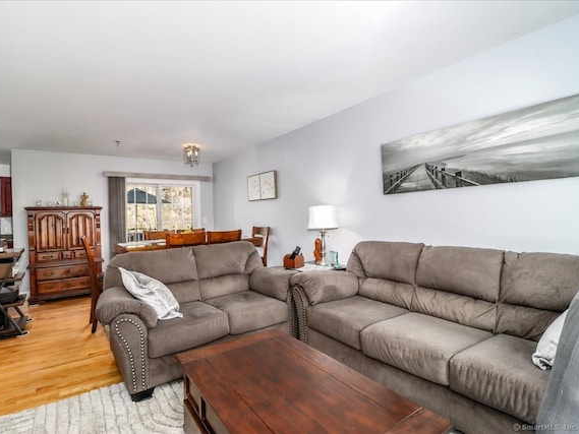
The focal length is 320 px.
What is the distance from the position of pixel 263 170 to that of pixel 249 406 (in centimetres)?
425

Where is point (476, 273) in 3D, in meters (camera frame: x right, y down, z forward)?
(1.30, 0.40, 2.28)

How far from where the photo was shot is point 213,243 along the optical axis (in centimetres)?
392

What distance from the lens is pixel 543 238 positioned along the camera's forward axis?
2.29 meters

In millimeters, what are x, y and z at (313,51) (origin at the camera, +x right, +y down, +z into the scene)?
(178, -1233, 2392)

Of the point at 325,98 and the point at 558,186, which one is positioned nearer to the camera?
the point at 558,186

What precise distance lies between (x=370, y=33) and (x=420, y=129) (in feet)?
3.78

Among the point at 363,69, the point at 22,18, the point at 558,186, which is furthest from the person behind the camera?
the point at 363,69

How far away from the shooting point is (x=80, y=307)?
4535 mm

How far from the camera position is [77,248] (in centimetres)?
509

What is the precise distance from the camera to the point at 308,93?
322 centimetres

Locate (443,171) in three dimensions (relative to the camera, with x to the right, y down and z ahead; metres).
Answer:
(1.33, -0.40, 2.82)

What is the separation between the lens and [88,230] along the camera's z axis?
5192 mm

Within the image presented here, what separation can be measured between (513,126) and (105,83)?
330 centimetres

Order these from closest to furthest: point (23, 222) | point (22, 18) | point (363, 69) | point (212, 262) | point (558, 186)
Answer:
point (22, 18) < point (558, 186) < point (363, 69) < point (212, 262) < point (23, 222)

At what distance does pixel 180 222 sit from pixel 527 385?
248 inches

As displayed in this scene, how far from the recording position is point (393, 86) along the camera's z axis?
10.3ft

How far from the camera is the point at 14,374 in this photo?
100 inches

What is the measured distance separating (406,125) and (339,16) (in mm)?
1449

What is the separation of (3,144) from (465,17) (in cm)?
605

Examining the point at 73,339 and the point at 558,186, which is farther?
the point at 73,339

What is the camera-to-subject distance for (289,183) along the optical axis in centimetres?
471

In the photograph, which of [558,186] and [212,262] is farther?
[212,262]
